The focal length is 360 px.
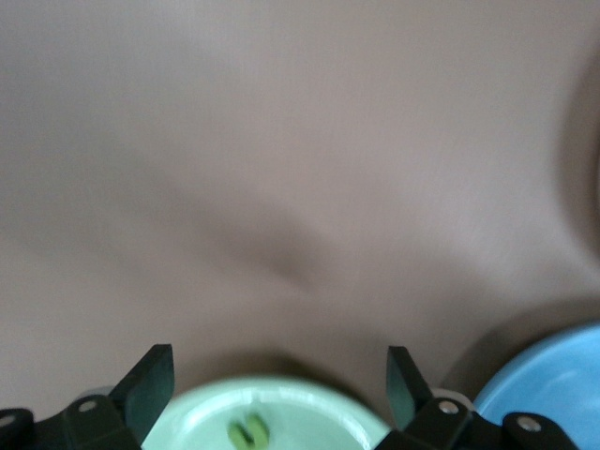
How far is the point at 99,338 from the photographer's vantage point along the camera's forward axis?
233 millimetres

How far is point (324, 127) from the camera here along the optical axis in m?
0.20

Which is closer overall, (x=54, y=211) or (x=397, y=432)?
(x=397, y=432)

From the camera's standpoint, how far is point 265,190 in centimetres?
21.1

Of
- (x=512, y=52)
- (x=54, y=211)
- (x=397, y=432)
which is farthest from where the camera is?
(x=54, y=211)

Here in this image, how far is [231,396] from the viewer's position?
22.8cm

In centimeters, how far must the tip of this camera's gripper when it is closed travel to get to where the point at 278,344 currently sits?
6.8

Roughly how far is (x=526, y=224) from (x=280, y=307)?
0.15 m

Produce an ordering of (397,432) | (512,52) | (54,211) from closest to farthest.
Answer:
1. (397,432)
2. (512,52)
3. (54,211)

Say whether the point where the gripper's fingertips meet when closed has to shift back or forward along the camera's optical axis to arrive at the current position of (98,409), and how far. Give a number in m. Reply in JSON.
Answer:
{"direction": "back", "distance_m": 0.062}

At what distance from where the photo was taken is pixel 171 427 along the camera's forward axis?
232 mm

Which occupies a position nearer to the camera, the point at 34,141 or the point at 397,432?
the point at 397,432

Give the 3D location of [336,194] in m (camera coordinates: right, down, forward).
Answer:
(0.019, -0.020, 0.211)

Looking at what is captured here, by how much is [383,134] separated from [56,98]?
18.5cm

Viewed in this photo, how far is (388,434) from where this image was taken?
86 mm

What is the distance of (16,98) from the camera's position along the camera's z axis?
0.20 metres

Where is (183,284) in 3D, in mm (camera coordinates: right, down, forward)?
(-74, 34, 224)

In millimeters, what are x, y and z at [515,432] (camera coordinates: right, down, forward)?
(55, 52, 93)

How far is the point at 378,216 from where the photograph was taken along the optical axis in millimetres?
213

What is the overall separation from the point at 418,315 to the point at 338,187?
9.5 cm

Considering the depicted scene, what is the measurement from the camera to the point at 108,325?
231mm

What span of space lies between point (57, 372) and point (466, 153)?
0.29 metres

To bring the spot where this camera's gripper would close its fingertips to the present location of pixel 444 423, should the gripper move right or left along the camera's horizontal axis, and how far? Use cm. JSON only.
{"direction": "right", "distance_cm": 4.9}

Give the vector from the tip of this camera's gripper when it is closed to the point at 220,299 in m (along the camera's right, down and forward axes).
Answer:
(-0.041, -0.018, 0.061)

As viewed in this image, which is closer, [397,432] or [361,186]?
[397,432]

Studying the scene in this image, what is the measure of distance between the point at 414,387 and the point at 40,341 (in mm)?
238

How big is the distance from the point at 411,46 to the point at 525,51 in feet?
0.20
